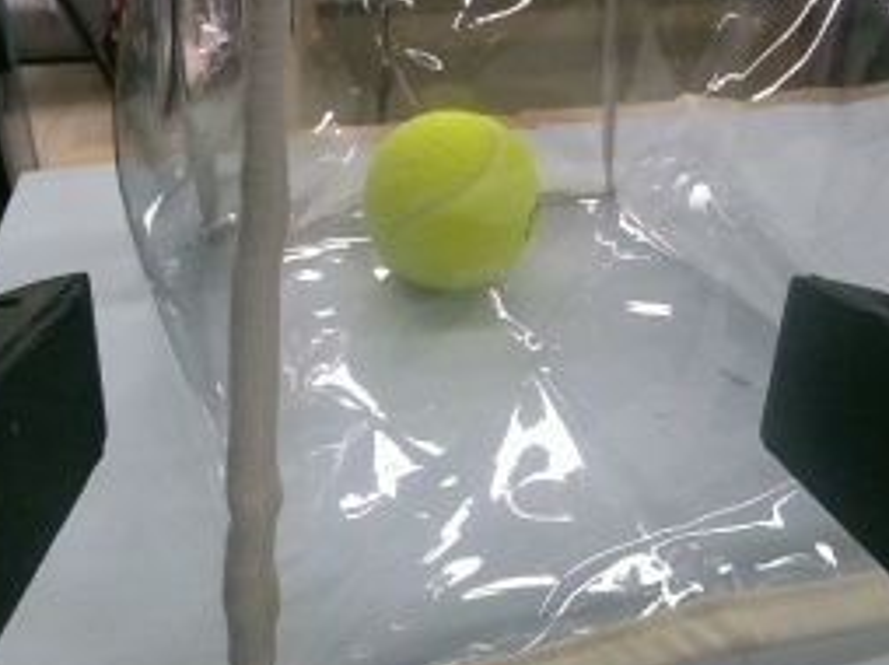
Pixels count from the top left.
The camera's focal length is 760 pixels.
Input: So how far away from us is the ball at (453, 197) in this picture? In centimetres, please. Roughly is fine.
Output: The ball at (453, 197) sits about 27 centimetres away.
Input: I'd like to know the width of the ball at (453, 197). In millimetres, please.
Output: Looks like 64 millimetres.
